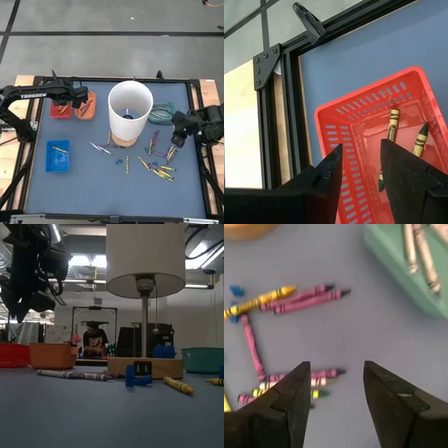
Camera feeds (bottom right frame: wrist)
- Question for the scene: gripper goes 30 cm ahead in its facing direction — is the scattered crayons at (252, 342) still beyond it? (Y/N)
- N
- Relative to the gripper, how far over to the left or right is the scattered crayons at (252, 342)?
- Left by 9.1 cm
